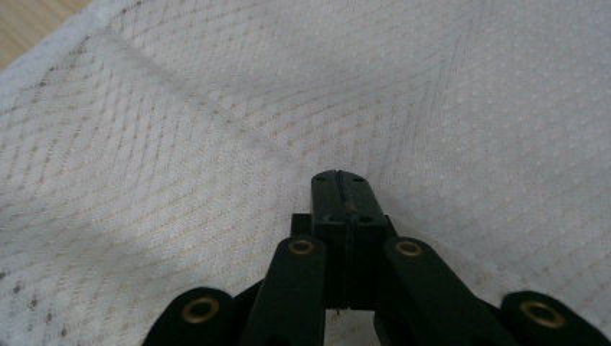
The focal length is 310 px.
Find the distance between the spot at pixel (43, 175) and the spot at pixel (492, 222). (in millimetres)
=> About 167 mm.
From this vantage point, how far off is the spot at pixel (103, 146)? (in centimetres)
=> Around 12.2 cm.
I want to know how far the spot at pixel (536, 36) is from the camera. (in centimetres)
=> The depth is 13.9 cm.
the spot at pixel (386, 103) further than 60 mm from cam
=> yep
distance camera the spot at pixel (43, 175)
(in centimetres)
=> 11.8 cm, roughly.
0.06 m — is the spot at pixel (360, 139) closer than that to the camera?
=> nope
